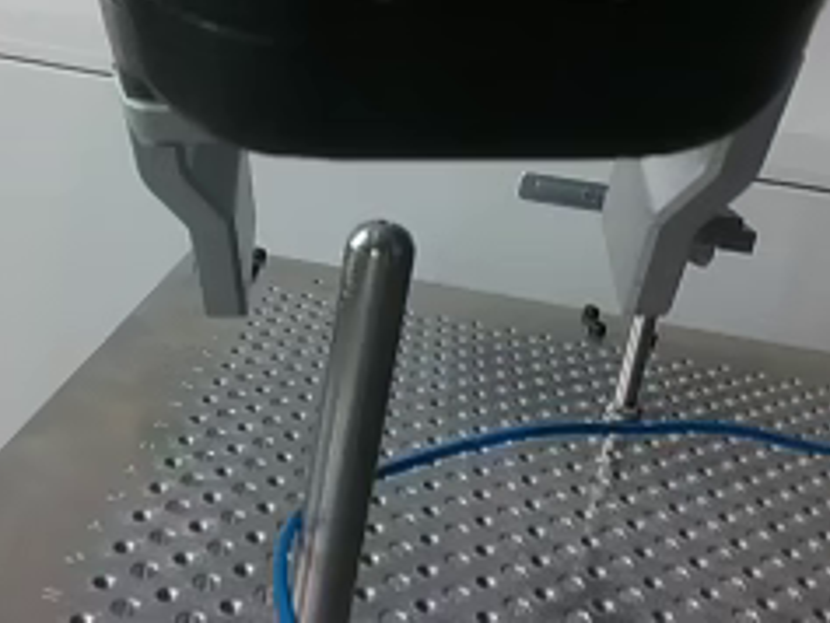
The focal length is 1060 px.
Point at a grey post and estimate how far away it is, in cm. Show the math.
Position in the image: (383, 246)
Endpoints: (321, 418), (379, 427)
Span in pixels = sqrt((379 - 321)^2 + (427 - 418)^2) = 59 px
Physical span: about 1.0 cm
Depth = focal length * physical span / span in pixels = 1060 * 1.0 / 59 = 18.0 cm
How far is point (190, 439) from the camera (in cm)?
43.0
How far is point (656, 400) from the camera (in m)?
0.544
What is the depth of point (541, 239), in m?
1.145
